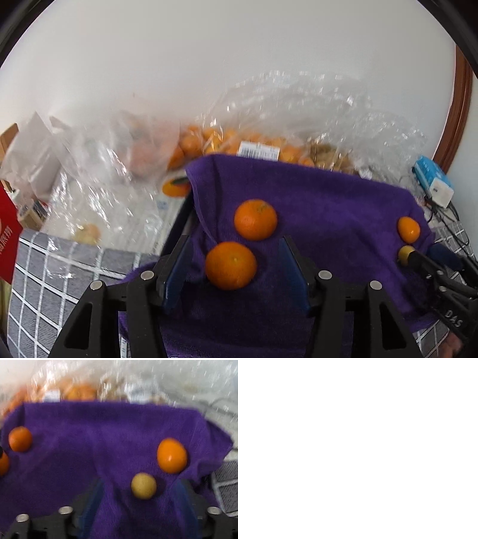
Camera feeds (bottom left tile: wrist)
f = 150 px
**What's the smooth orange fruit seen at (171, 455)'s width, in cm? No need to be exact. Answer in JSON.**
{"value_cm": 3}

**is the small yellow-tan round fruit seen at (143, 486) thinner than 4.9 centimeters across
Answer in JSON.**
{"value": true}

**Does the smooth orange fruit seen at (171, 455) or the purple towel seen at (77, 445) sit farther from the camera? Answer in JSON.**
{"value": "purple towel"}

